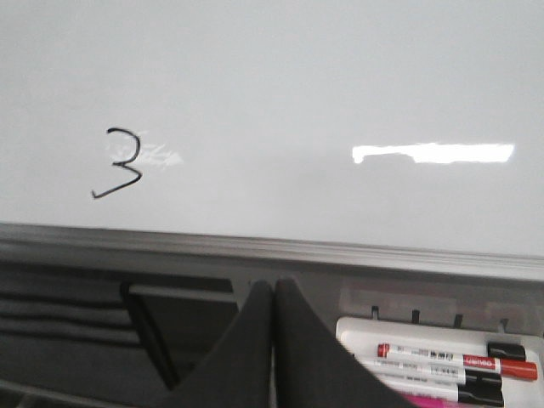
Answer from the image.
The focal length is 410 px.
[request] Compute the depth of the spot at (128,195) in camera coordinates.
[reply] It's 38.8 centimeters away.
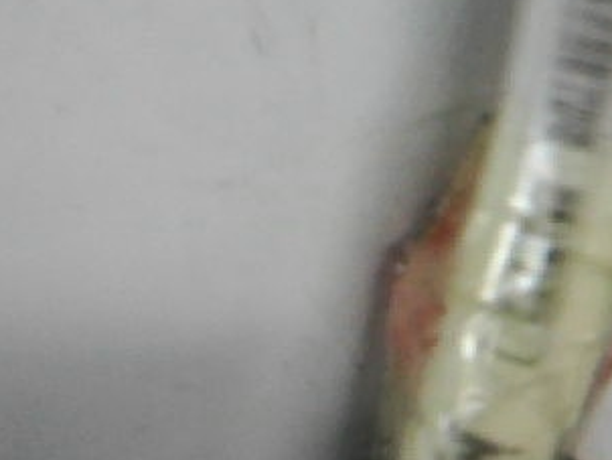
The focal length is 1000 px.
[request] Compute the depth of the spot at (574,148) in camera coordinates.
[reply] It's 8.2 centimeters away.
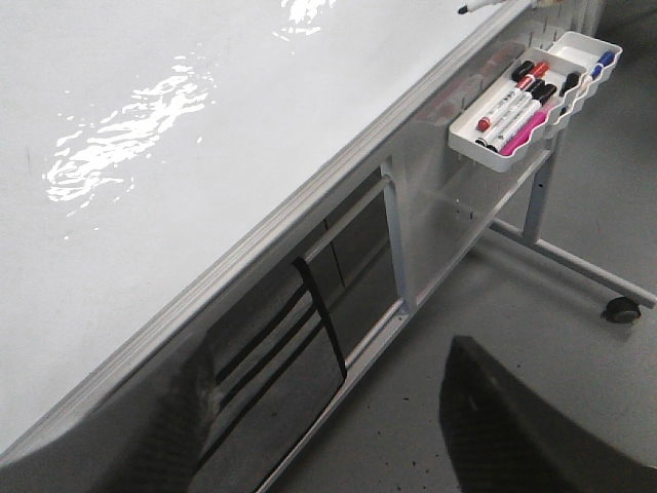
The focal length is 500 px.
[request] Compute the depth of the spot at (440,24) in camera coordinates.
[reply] It's 46.2 centimeters away.
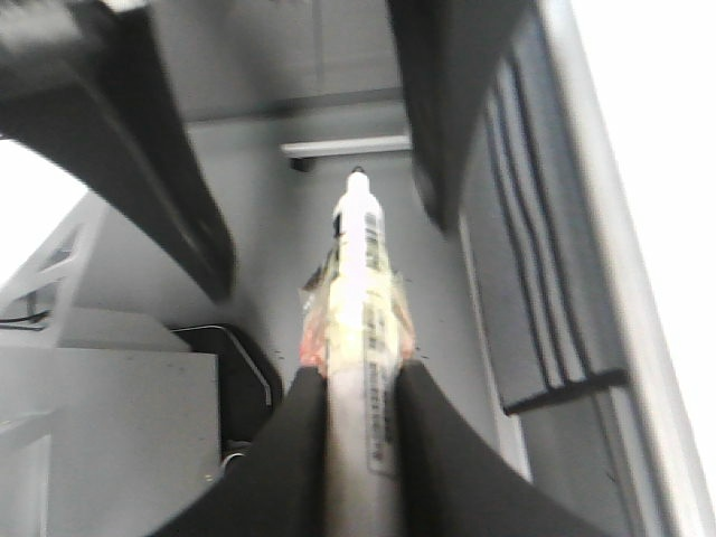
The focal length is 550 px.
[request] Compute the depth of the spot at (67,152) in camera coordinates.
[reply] It's 9.5 centimeters away.
